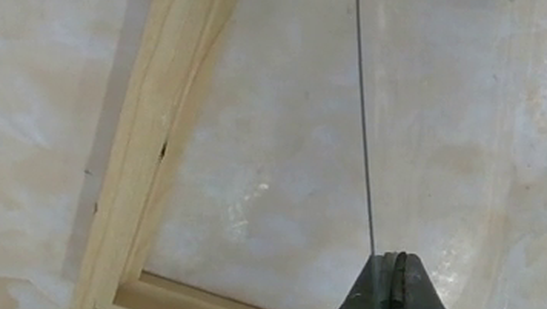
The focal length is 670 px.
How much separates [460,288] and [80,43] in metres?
0.17

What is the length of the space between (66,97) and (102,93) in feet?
0.04

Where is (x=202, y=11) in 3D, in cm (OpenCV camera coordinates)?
(-2.0, -4.2, 20.7)

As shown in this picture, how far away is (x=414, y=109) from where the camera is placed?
0.707 feet

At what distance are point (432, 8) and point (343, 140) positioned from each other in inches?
2.19

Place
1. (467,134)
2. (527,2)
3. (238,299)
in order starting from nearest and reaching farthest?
1. (527,2)
2. (467,134)
3. (238,299)

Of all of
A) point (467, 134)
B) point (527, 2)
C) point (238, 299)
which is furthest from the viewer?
point (238, 299)

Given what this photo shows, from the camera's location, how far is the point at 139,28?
21.5cm

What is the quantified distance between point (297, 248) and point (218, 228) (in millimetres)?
31

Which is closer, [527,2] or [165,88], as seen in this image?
[527,2]

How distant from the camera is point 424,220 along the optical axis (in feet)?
0.80

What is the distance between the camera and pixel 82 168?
0.828 feet

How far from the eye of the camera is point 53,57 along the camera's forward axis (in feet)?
0.74

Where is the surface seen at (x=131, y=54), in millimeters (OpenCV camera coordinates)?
(-43, -31, 221)

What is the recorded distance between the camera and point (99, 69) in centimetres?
22.6

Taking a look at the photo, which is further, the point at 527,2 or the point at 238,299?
the point at 238,299

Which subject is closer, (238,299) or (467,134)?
(467,134)

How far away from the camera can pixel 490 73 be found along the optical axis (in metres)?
0.20

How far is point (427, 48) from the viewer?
0.664 feet

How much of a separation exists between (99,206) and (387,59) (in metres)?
0.12

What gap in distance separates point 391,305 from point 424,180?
130 mm

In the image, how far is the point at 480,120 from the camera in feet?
0.70

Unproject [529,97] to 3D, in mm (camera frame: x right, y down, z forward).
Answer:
(83, -19, 206)
